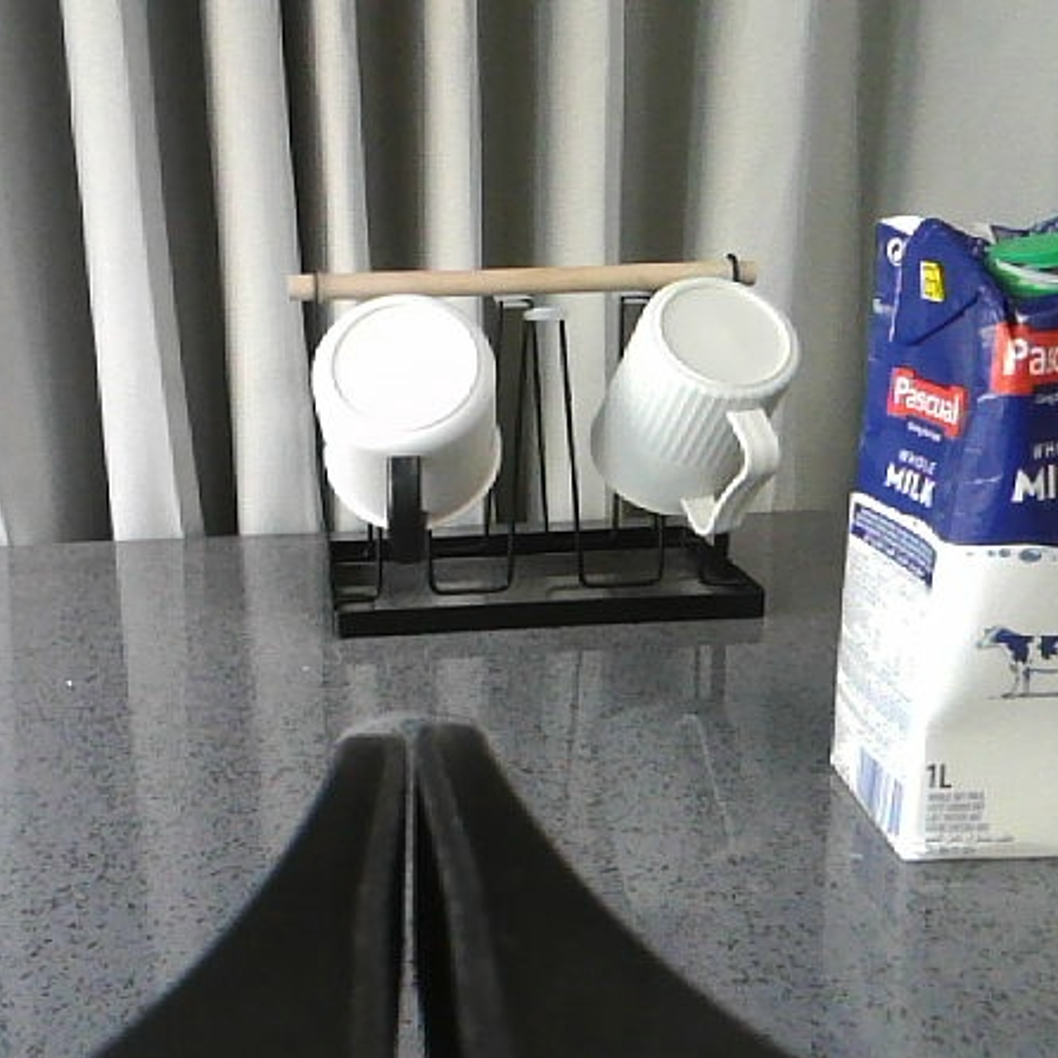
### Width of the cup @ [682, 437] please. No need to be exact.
8 centimetres

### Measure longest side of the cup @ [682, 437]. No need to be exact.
12 centimetres

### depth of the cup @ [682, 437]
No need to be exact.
55 centimetres

